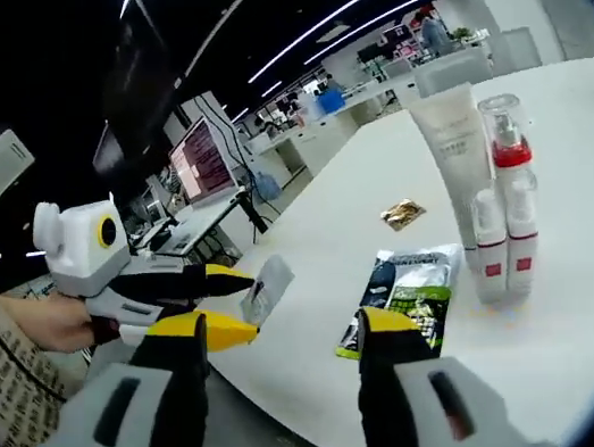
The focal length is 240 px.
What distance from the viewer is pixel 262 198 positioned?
364.8cm

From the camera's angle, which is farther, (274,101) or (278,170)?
(274,101)

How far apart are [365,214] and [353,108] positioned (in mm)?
2792

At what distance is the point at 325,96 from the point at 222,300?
2.840 metres

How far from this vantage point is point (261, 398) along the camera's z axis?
0.225 metres

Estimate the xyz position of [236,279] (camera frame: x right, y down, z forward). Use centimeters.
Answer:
(-5.5, 5.2, 21.2)

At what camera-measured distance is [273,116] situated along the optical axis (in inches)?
184.60

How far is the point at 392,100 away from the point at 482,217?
15.779 feet

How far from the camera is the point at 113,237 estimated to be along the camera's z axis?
0.155 metres

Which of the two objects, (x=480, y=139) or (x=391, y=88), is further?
(x=391, y=88)

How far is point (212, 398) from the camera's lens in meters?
0.255

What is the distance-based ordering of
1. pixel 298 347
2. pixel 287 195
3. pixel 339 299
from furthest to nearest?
pixel 287 195 > pixel 339 299 > pixel 298 347

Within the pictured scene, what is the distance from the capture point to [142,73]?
1.415 feet

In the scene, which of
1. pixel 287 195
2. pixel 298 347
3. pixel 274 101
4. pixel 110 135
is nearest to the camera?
pixel 298 347

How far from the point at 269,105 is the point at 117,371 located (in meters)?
5.318

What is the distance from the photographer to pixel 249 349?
312mm

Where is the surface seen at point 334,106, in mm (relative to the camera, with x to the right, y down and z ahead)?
(483, -1435, 2676)

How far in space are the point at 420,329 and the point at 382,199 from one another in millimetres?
303

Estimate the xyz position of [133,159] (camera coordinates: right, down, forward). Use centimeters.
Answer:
(-64.7, -24.4, 76.1)

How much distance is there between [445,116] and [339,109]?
2702 millimetres

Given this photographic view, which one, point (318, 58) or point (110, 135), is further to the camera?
point (318, 58)

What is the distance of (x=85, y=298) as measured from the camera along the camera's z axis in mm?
123

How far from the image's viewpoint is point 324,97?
2.669 m
